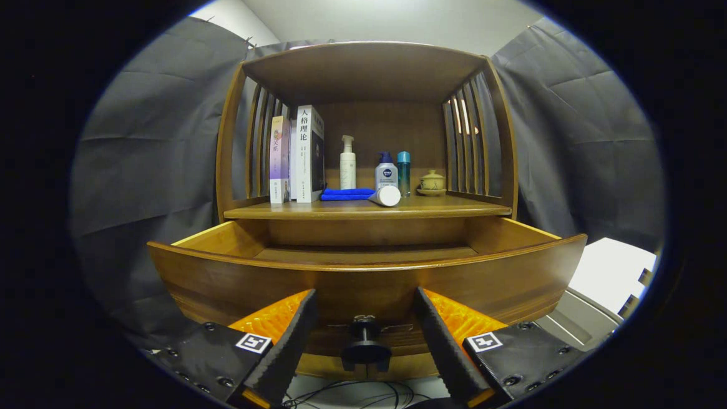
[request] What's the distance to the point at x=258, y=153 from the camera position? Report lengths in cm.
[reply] 44.6 centimeters
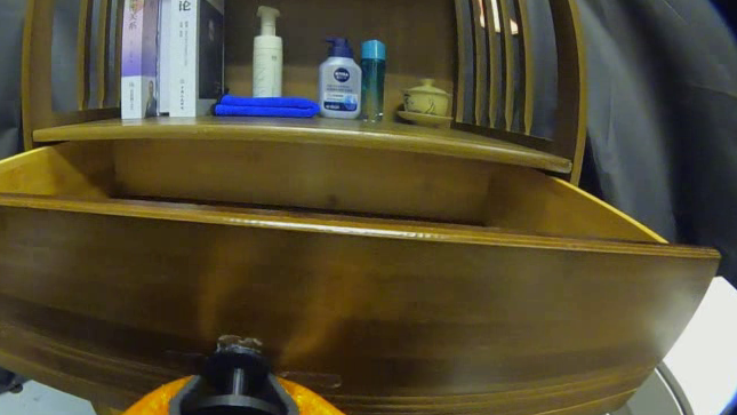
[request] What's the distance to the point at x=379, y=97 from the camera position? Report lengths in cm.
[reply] 53.7 centimeters
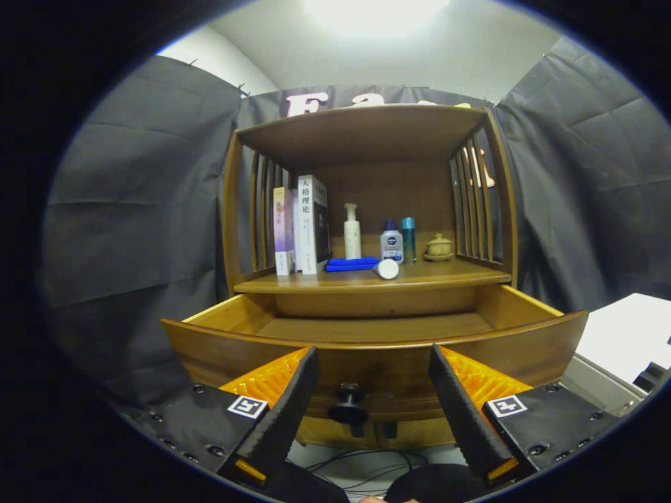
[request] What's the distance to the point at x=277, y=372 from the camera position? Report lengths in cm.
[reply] 10.9 centimeters
